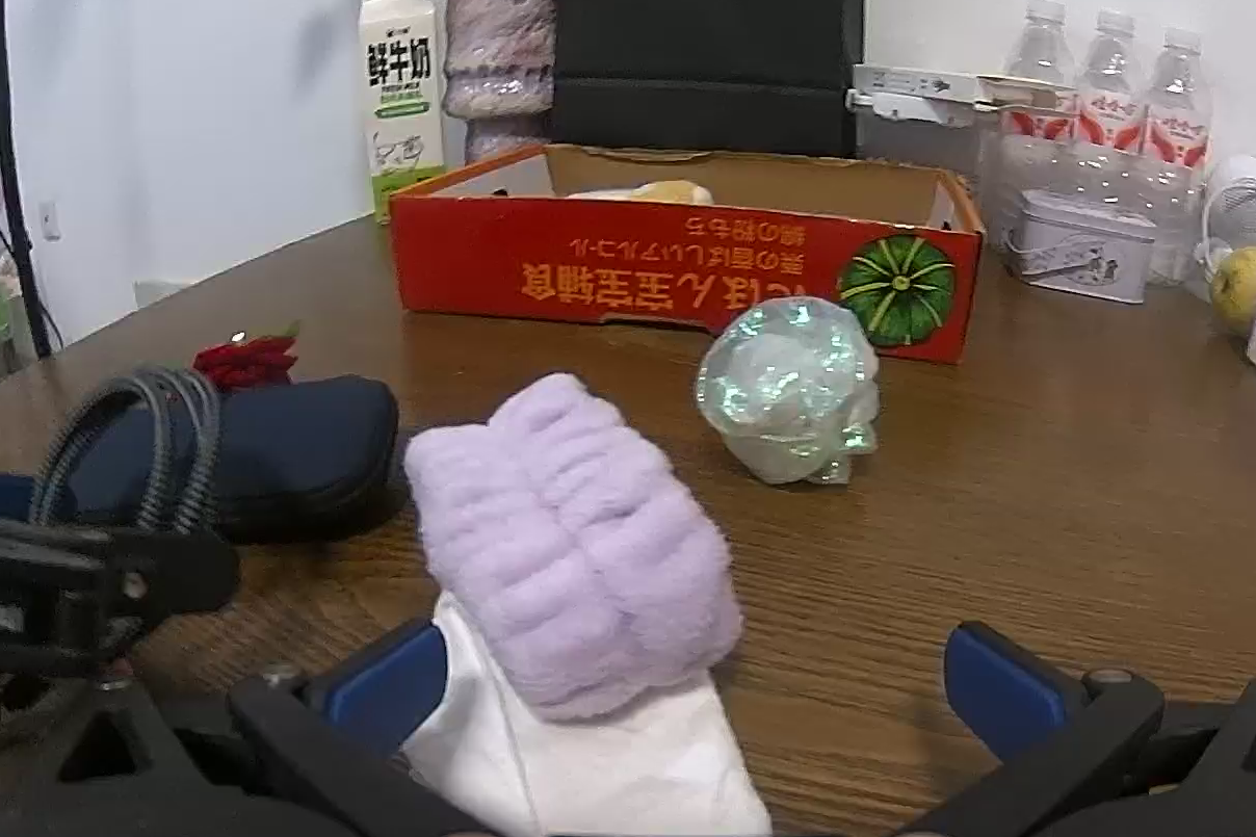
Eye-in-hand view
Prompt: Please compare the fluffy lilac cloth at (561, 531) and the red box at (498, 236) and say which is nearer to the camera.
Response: the fluffy lilac cloth

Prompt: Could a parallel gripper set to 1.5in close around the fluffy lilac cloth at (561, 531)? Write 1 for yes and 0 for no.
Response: 0

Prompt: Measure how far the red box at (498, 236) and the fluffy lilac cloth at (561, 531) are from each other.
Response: approximately 28.5cm

